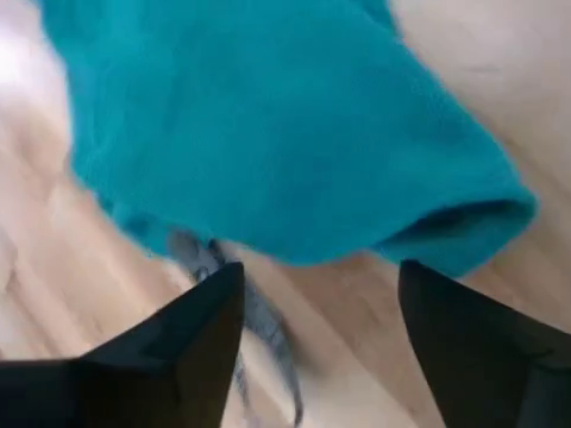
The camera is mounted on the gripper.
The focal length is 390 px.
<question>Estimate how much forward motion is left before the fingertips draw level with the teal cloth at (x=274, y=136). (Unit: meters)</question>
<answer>0.027 m</answer>
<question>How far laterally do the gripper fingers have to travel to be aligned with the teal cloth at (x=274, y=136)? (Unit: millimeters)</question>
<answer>left: 16 mm</answer>
